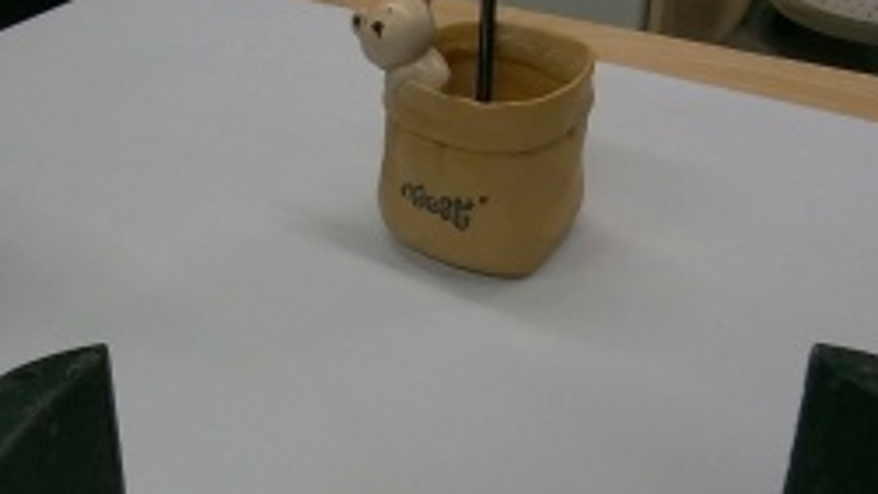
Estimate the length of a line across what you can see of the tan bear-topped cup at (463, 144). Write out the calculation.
Real span ≈ 7.4 cm
Edges: (385, 136), (580, 157)
Span in pixels = √((580 − 385)² + (157 − 136)²) = 196 px
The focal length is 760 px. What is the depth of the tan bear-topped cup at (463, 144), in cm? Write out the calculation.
Distance = focal length × real span / span in pixels = 760 × 7.4 / 196 = 28.7 cm
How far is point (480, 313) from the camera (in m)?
0.293
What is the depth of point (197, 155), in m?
0.404
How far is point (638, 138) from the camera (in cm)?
37.6
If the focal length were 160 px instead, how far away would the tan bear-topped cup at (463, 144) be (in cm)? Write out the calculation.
Distance = focal length × real span / span in pixels = 160 × 7.4 / 196 = 6.0 cm
